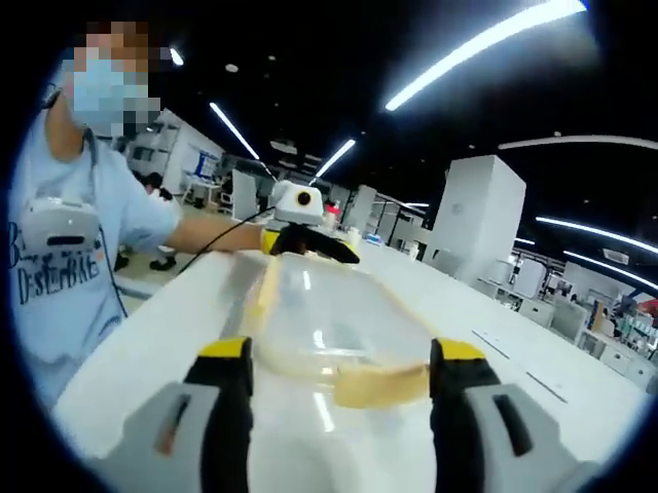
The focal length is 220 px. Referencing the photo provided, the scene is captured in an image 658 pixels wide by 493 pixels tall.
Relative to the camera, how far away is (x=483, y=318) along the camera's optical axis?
1.652 ft

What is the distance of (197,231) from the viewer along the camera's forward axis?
14.78 inches

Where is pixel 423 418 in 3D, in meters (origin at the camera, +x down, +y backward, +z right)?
(0.154, -0.139, 0.074)

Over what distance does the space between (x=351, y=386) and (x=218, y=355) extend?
6.6 centimetres

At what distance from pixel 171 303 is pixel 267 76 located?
12.553 ft

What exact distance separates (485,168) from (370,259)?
115.85 inches

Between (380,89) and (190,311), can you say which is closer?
(190,311)

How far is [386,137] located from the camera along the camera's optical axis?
3736 mm

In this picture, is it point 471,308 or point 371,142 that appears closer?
point 471,308

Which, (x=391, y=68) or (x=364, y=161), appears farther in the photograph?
(x=364, y=161)

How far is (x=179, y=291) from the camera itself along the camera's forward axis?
21.1 cm

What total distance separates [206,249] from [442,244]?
11.069ft

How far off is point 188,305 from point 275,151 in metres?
6.258

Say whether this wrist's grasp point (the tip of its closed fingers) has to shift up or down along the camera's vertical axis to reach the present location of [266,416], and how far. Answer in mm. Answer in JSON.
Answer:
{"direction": "down", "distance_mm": 63}

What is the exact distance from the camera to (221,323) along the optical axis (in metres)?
0.196

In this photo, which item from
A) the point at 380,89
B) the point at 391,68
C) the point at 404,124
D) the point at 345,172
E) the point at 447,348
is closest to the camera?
the point at 447,348

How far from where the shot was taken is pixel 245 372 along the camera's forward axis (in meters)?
0.077

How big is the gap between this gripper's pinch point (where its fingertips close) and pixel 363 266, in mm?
612

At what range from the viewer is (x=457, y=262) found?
177.9 centimetres

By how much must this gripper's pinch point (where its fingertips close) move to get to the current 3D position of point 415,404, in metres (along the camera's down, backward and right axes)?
(0.095, -0.032, 0.061)

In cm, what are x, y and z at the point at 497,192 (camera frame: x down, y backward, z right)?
(-83.7, -253.9, 233.0)

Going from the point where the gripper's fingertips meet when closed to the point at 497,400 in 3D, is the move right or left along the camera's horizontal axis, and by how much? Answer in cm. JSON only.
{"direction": "right", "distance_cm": 4.4}

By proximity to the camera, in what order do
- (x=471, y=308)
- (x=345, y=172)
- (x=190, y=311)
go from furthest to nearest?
(x=345, y=172) → (x=471, y=308) → (x=190, y=311)

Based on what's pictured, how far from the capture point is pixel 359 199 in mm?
6470

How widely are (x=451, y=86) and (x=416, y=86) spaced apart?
19.74 inches

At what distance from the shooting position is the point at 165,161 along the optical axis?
3503 millimetres

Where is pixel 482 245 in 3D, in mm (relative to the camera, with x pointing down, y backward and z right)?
(-35, -2590, 2002)
